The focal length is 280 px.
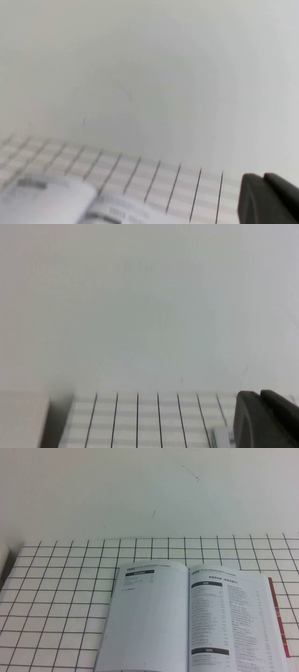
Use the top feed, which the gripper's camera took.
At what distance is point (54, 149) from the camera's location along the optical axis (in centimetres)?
65.0

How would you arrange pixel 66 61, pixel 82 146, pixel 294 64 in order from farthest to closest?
pixel 82 146
pixel 66 61
pixel 294 64

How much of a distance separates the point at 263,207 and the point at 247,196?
0.02 meters

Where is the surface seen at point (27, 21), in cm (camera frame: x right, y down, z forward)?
(-21.9, -17.5, 51.6)

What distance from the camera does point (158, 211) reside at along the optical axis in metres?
0.54

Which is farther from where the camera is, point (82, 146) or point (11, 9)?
point (82, 146)

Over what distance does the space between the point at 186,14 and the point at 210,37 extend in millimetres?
52

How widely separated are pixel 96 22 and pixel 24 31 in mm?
150

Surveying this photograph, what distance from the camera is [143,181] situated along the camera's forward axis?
598mm

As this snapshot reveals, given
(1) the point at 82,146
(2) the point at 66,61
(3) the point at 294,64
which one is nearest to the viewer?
(3) the point at 294,64

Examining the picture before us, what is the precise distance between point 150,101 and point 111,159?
180mm

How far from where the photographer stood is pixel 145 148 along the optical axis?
2.082 ft

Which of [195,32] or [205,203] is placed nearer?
[195,32]

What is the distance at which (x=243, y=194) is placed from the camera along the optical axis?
0.11 m

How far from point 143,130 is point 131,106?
6.4 cm

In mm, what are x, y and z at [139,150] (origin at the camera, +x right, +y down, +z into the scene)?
(-21, 74, 645)

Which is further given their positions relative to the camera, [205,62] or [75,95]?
[75,95]

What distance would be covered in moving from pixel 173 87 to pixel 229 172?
24.3cm

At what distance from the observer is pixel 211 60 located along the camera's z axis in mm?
467

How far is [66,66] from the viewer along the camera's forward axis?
0.55 meters

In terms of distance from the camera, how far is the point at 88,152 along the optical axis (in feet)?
2.14

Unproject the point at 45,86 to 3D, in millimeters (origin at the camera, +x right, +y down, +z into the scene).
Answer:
(-214, -66, 594)

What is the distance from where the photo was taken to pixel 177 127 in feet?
1.88
